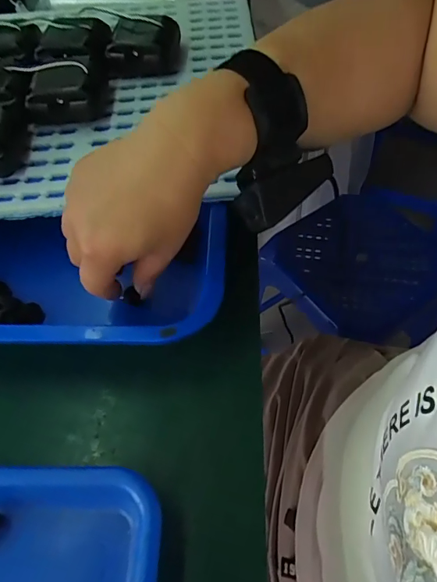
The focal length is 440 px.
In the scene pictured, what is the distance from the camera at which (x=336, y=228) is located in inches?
31.30

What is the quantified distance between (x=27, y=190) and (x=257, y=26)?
0.792 meters

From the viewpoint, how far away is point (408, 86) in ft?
0.932

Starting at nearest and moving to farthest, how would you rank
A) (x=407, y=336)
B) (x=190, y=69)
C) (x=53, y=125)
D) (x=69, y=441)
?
(x=69, y=441), (x=53, y=125), (x=190, y=69), (x=407, y=336)

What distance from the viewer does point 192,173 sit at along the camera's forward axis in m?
0.240

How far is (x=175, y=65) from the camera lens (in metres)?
0.433

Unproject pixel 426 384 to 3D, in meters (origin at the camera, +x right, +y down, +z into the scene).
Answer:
(0.104, 0.046, 0.218)

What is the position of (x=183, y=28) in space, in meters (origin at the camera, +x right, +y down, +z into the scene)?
(-0.038, -0.288, 0.481)

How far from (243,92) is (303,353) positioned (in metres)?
0.354

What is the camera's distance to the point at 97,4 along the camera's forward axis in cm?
56.9

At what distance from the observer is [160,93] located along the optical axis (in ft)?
1.365

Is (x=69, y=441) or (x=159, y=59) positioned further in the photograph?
(x=159, y=59)

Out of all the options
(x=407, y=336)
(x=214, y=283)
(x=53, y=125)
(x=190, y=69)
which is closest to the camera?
(x=214, y=283)

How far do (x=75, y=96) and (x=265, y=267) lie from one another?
0.457 meters

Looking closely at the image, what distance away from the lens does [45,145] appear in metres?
0.383

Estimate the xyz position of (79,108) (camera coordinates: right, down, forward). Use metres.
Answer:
(-0.120, -0.157, 0.376)

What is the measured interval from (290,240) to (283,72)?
1.781 feet

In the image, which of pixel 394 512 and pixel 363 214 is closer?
pixel 394 512

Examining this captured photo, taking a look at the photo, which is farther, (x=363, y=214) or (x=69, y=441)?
(x=363, y=214)

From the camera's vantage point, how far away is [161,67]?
16.65 inches

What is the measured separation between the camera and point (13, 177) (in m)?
0.357

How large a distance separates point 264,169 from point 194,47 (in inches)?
10.60

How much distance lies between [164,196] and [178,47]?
0.916 ft
